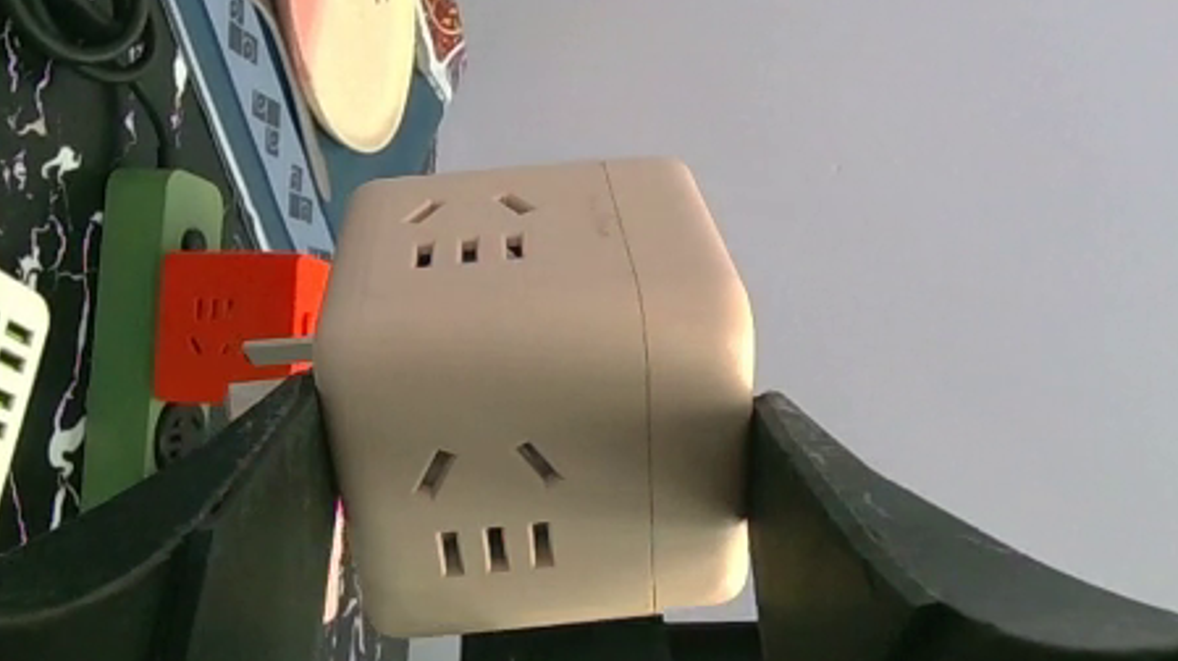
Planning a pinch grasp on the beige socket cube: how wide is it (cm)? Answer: Looks like 5.4 cm.
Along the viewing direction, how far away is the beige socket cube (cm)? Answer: Around 12.8 cm.
